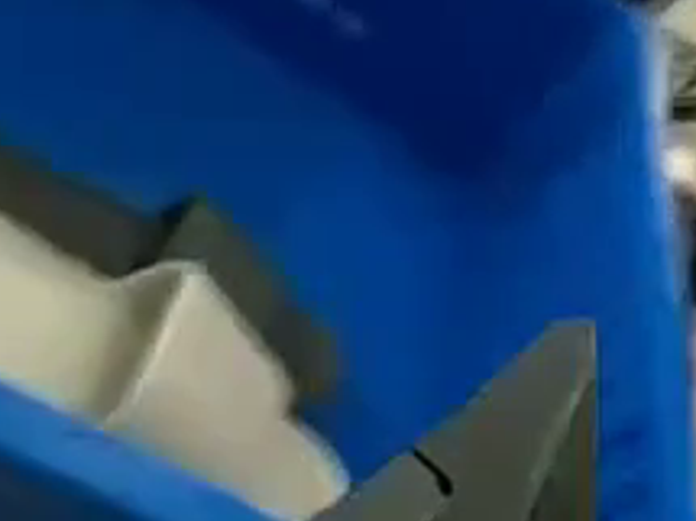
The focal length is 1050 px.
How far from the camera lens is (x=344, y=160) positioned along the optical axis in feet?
2.538

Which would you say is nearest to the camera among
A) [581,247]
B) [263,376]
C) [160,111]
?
[263,376]

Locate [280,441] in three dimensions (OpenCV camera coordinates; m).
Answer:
(-0.024, 0.073, 0.450)

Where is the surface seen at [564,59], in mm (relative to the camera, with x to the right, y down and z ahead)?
(157, -147, 754)

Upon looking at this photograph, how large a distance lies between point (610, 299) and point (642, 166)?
0.096 meters

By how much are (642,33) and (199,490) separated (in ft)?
1.656

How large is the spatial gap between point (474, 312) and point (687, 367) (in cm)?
22.4

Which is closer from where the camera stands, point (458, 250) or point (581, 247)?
point (581, 247)

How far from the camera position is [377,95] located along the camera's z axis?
2.644ft

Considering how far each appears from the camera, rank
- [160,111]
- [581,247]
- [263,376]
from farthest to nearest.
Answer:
[160,111]
[581,247]
[263,376]

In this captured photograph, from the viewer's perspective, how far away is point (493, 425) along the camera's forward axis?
0.080 metres

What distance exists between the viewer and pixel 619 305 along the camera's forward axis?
20.21 inches

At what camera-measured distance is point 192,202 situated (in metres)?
0.553

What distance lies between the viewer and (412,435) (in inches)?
25.17

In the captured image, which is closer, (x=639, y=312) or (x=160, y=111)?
(x=639, y=312)

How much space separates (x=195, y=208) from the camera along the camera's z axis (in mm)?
547

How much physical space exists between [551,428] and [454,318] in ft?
2.034

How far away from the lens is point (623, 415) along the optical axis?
45.9 centimetres

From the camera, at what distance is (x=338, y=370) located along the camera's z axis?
0.609m

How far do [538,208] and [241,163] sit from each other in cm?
19.4

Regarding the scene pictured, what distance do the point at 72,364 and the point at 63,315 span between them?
0.019 metres

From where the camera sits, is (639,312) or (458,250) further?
(458,250)

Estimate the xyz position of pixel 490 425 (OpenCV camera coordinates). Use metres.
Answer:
(0.011, 0.013, 0.080)
